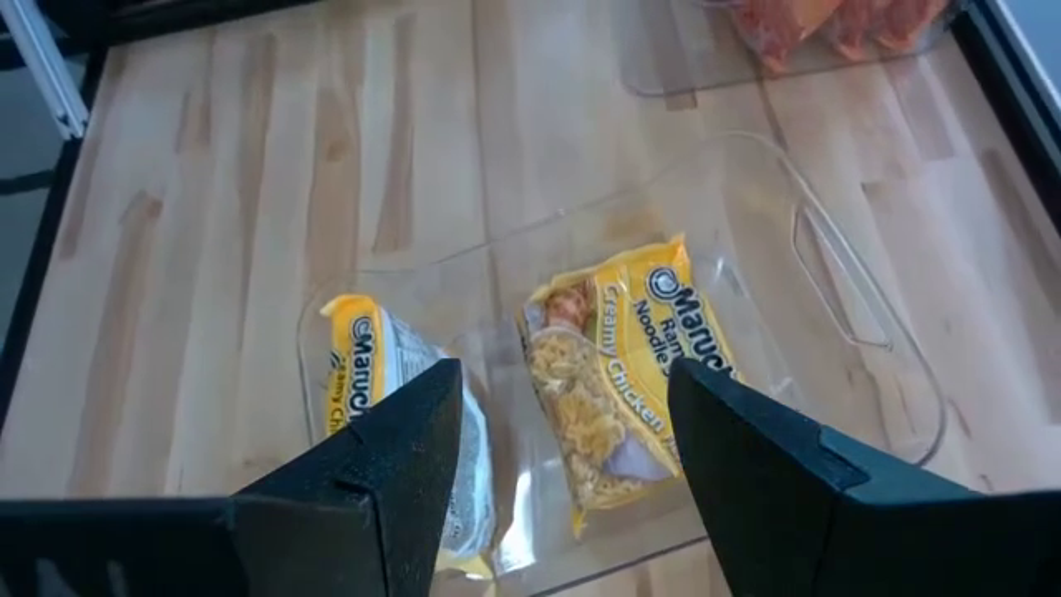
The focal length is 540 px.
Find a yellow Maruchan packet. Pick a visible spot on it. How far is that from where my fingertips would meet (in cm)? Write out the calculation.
Where the fingertips would meet: at (575, 389), depth ≈ 10.9 cm
Yellow Maruchan packet: at (620, 315), depth ≈ 31.6 cm
Forward = object depth − fingertip depth = 31.6 − 10.9 = 20.7 cm
Right of the fingertips ≈ 4.6 cm
Down from the fingertips ≈ -0.8 cm
Distance = √(forward² + right² + down²) = √(20.7² + 4.6² + (-0.8)²) = 21.2 cm
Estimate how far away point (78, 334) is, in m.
0.416
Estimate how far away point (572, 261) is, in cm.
36.9
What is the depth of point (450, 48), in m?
0.462
